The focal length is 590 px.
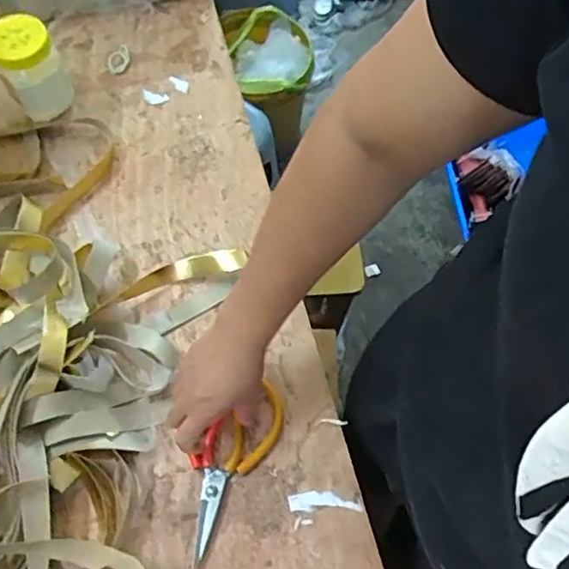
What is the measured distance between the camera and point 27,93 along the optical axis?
72.4 cm

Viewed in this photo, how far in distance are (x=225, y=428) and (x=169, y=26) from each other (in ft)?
1.942

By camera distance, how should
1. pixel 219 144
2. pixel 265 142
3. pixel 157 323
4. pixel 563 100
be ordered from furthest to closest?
pixel 265 142 → pixel 219 144 → pixel 157 323 → pixel 563 100

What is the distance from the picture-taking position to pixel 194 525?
1.884 feet

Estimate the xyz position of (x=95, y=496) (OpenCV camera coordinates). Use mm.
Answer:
(-188, 211, 584)

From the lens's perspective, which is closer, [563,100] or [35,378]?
[563,100]

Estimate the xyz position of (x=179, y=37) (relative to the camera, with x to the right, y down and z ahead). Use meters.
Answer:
(-0.151, -0.356, 0.852)

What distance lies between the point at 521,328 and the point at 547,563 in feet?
0.287

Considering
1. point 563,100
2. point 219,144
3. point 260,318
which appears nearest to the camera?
point 563,100

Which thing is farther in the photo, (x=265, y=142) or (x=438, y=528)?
(x=265, y=142)

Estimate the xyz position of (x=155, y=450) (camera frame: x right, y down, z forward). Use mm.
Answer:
(-132, 170, 601)

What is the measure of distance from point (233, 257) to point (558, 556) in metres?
0.497

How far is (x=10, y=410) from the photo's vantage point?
569 millimetres

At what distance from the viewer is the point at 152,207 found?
2.377 feet

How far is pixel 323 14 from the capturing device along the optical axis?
1853mm

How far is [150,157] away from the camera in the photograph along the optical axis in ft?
2.491

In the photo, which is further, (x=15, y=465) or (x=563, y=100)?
(x=15, y=465)

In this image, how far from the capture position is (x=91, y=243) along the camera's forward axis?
2.228 feet

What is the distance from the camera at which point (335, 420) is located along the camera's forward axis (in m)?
0.625

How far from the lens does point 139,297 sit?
0.668m

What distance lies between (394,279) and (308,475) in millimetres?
909

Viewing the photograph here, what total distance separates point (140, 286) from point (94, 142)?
0.716ft

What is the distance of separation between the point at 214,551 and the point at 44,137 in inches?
21.55
